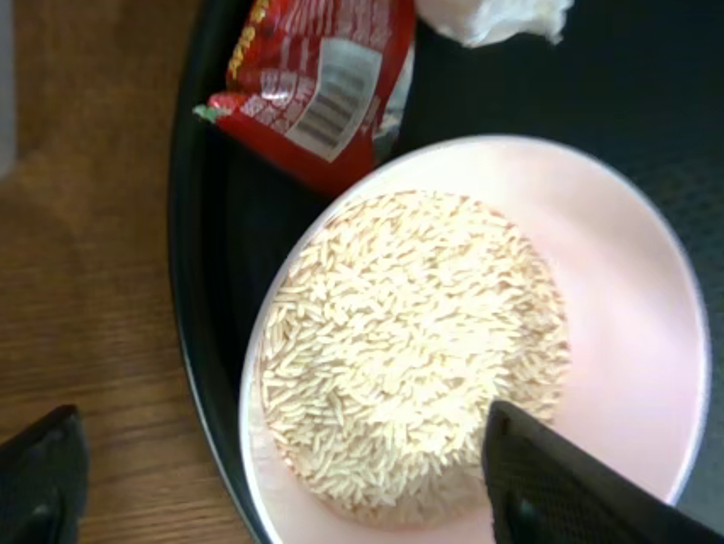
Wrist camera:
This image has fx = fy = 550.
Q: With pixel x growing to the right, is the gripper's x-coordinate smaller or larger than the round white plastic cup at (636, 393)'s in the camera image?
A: Smaller
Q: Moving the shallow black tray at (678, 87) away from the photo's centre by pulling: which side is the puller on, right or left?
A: Right
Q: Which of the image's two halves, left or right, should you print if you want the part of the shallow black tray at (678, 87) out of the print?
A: Left
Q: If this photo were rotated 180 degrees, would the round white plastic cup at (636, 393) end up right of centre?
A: No
